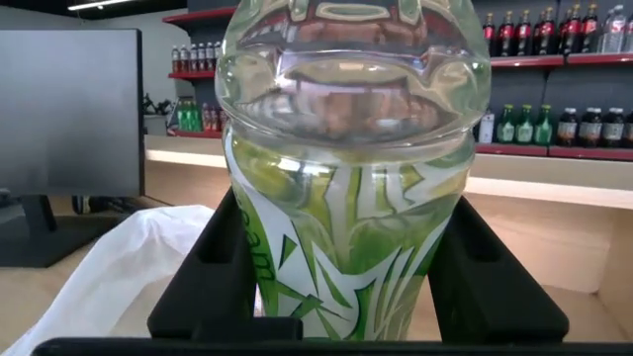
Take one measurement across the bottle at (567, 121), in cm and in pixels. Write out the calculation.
Physical size ≈ 15.8 cm
Edge pixels: (567, 108), (567, 145)
Apparent size = 145 − 108 = 37 px
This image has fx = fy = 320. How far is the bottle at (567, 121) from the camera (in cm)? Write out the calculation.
Depth = focal length × physical size / apparent size = 320 × 15.8 / 37 = 136.6 cm
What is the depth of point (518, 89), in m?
1.46
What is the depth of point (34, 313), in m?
0.42
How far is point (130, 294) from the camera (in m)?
0.39
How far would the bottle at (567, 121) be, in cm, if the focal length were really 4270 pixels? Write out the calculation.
Depth = focal length × physical size / apparent size = 4270 × 15.8 / 37 = 1823.4 cm
